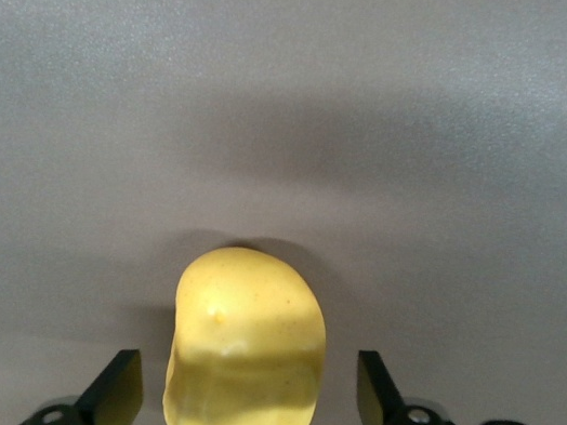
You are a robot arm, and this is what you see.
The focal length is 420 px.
- For this image, determine the depth of the potato at column 245, row 360.
- It's 0.126 meters away.
- For point column 561, row 326 and point column 49, row 416, whose distance to the camera is larger?
- point column 561, row 326
- When you look at this picture and think about how far things are from the camera, which would you say is nearer, point column 99, row 109 or point column 517, row 311?
- Point column 99, row 109 is the nearer one.
- Tell me the distance from the viewpoint to point column 27, row 143.
- Close to 0.145 meters.
- Compute the depth of point column 68, row 15 in camera coordinates.
- I'd estimate 0.135 meters.
- What depth would a depth sensor at the camera report for point column 172, row 101?
- The camera is 0.143 meters from point column 172, row 101.
